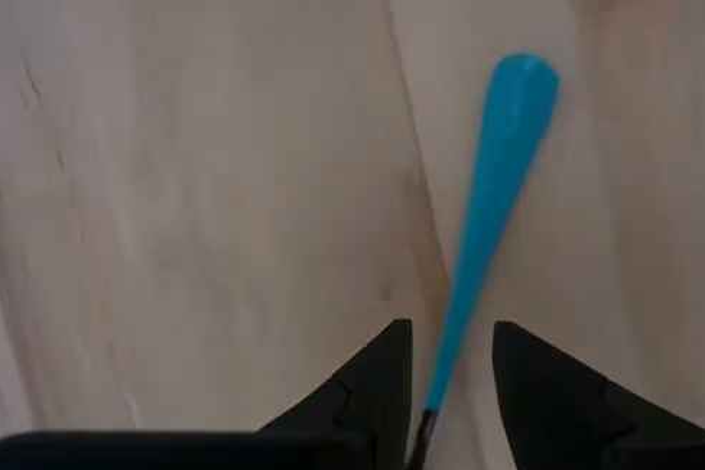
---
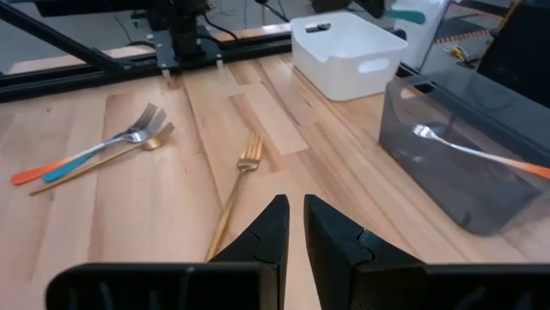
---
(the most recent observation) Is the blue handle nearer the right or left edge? left
